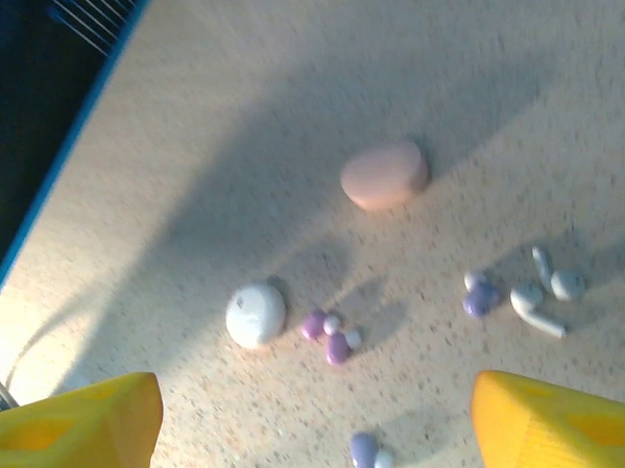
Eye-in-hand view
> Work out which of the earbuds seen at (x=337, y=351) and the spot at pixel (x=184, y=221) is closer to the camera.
The earbuds seen at (x=337, y=351), it seems.
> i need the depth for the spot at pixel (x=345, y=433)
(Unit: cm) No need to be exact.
I'd estimate 25 centimetres.
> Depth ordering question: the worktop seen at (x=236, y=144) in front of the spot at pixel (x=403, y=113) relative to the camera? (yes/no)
No.
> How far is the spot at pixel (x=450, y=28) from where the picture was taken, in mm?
327 millimetres from the camera.
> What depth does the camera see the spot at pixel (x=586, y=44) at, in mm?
Depth: 263 millimetres.
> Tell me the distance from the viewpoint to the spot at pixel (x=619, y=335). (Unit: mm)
Maybe 199 millimetres.
